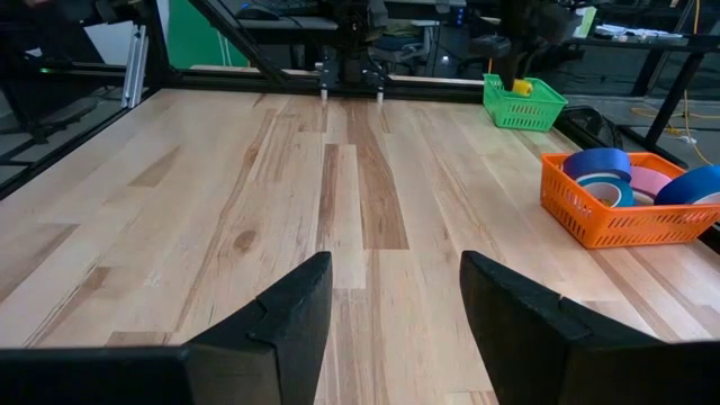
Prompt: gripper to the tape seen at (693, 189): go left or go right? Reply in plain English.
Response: Right, judging by the image.

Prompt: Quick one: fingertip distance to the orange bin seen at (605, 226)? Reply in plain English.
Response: My estimate: 310 millimetres.

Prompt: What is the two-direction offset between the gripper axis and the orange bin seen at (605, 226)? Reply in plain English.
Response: Move 211 millimetres right and 83 millimetres down.

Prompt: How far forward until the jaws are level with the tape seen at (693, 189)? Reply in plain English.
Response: Roughly 219 millimetres ahead of the tips.

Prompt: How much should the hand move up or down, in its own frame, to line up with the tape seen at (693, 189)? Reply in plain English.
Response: The gripper should go 49 millimetres down.

